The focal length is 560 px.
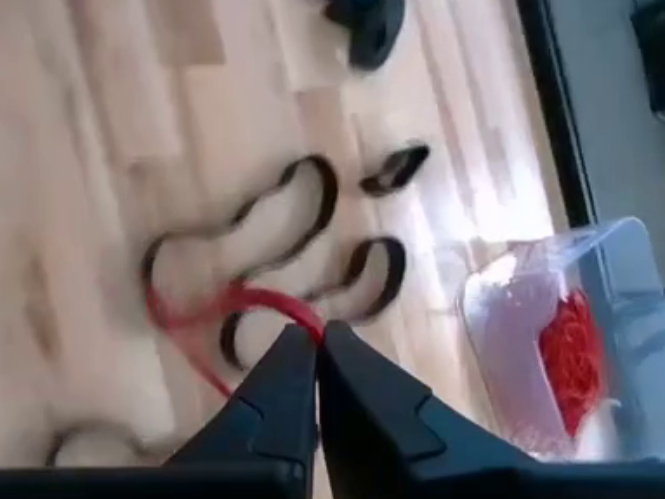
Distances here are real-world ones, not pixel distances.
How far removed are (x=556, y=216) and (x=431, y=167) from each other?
0.532ft

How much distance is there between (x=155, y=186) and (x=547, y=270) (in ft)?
0.852

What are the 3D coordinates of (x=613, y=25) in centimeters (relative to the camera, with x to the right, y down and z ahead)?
(117.6, -94.6, 252.0)

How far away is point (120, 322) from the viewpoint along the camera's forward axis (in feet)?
0.910

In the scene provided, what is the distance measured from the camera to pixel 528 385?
0.414 meters

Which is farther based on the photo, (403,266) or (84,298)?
(403,266)

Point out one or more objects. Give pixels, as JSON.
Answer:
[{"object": "dangling red rubber band", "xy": [207, 310]}]

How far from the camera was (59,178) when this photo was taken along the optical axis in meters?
0.265

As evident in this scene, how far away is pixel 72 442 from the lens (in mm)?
256

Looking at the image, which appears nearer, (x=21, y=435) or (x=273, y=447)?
(x=273, y=447)

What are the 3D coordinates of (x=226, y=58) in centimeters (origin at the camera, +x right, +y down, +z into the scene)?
(-6.4, -11.4, 33.2)

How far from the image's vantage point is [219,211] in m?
0.320

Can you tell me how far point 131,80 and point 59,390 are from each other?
164 millimetres

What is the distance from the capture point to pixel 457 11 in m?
0.475

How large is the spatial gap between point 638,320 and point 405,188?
228mm

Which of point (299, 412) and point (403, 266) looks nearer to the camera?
point (299, 412)

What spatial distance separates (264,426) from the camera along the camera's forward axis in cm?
6.5

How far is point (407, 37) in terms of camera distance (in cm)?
43.4
